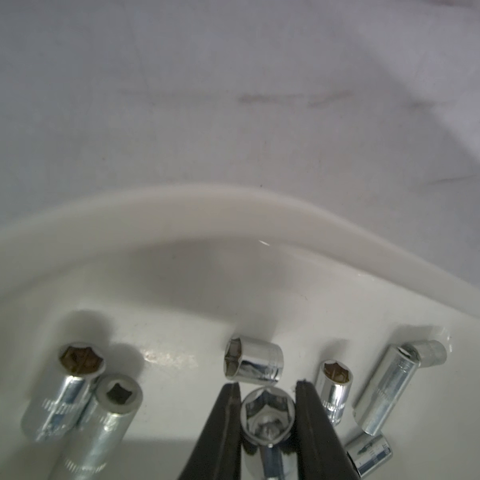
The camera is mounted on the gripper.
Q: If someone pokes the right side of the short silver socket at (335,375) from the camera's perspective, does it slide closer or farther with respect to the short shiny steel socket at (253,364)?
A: closer
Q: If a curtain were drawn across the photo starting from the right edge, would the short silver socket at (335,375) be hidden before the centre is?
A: yes
